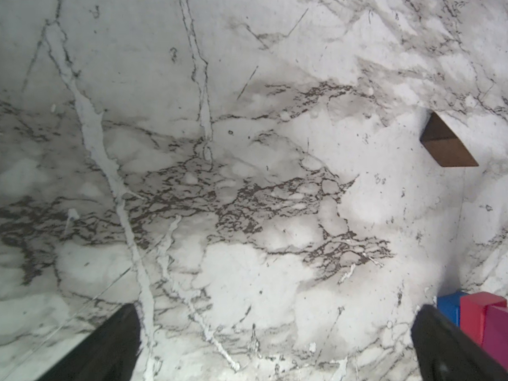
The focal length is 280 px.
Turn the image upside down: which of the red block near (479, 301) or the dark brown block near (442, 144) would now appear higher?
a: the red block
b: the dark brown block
a: the red block
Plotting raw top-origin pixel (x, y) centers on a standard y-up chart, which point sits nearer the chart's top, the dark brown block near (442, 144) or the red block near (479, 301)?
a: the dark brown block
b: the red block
b: the red block
